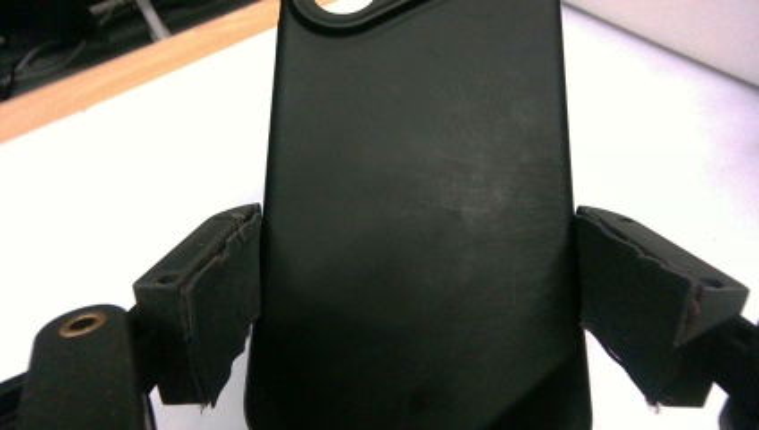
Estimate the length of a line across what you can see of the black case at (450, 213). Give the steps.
True size ≈ 7.5 cm
Opposite edges: (266, 215), (572, 213)
Size in pixels = sqrt((572 - 266)^2 + (215 - 213)^2) = 306 px
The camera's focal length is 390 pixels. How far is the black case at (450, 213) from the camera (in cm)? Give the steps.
Distance from the camera = focal length * true size / size in pixels = 390 * 7.5 / 306 = 9.6 cm
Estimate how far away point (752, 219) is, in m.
0.209
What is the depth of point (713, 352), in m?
0.065
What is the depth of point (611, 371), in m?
0.170
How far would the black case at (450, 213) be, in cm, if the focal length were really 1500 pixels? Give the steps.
Distance from the camera = focal length * true size / size in pixels = 1500 * 7.5 / 306 = 36.8 cm
